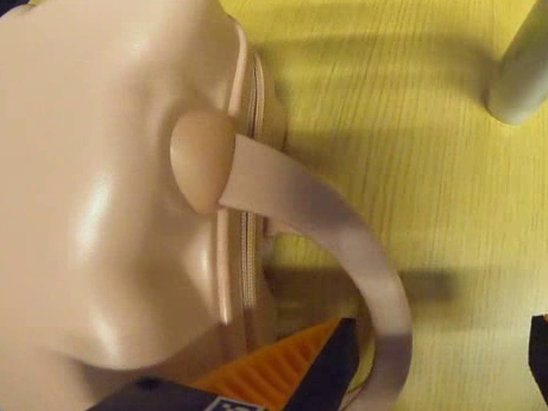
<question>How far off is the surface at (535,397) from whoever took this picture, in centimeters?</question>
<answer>Roughly 16.6 cm</answer>
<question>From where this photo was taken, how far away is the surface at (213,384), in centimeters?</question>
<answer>Roughly 10.0 cm</answer>
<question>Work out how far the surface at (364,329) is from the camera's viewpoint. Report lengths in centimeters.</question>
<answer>Roughly 20.2 cm</answer>
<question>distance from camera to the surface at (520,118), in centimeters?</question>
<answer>Roughly 17.7 cm</answer>
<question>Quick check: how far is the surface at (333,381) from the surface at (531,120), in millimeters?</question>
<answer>Roughly 198 mm</answer>
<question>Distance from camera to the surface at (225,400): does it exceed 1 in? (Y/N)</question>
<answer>Y</answer>
